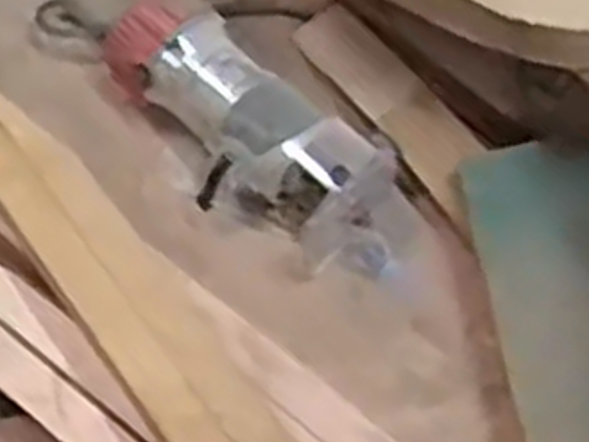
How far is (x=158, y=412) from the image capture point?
64.9 cm

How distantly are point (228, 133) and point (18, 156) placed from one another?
0.444 feet

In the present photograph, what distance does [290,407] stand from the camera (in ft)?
2.294

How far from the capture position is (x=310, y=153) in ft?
2.478

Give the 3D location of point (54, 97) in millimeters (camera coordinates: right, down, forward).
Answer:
(-174, -90, 848)

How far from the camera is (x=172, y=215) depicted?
81.4 centimetres

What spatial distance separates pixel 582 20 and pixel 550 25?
0.017 metres

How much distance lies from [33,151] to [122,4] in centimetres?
21.3

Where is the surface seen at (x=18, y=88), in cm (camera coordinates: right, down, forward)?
(-20.1, -9.7, 85.6)

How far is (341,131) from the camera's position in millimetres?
757

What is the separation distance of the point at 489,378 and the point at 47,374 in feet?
0.905

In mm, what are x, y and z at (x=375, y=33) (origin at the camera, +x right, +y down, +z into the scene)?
(56, -133, 830)

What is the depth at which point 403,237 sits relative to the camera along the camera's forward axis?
31.75 inches

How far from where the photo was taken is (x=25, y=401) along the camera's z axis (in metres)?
0.707

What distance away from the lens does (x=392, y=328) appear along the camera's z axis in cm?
78.3

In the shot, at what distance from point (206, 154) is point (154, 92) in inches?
2.25

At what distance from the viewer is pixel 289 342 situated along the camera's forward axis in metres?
0.793
